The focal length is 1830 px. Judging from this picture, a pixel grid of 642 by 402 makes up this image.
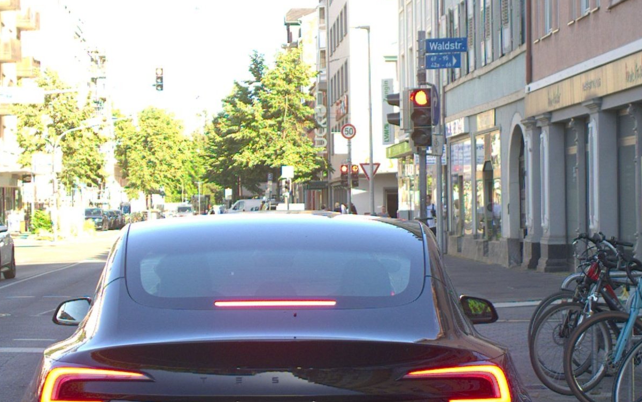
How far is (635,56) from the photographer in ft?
99.7

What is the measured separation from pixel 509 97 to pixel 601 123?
10166 mm

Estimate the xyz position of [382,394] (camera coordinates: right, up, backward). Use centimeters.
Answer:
(19, -59, -565)

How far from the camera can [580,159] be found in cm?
3738

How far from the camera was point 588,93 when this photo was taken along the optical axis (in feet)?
114

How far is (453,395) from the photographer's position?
18.9 feet

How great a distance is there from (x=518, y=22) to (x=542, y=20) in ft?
10.6

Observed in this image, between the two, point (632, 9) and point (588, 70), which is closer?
point (632, 9)

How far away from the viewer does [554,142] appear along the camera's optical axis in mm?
39123

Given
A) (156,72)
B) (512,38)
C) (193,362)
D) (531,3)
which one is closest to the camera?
(193,362)

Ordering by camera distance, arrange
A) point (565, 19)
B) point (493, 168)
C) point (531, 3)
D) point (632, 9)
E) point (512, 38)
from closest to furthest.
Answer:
point (632, 9) < point (565, 19) < point (531, 3) < point (512, 38) < point (493, 168)

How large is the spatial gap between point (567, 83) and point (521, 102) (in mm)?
6380

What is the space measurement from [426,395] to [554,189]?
3366 centimetres

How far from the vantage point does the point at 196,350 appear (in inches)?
228

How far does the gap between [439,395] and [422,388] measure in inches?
4.8

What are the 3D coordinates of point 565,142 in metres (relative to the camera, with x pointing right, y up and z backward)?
(4.97, 1.19, -37.43)

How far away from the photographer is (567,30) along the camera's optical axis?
125 ft

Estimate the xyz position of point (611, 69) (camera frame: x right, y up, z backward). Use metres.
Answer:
(5.17, 2.32, -32.80)

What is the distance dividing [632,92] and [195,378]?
26112 mm

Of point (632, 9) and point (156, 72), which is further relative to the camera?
point (156, 72)

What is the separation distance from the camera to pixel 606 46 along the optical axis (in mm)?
33358

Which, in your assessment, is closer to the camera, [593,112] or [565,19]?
[593,112]

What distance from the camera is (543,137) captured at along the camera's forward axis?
129ft
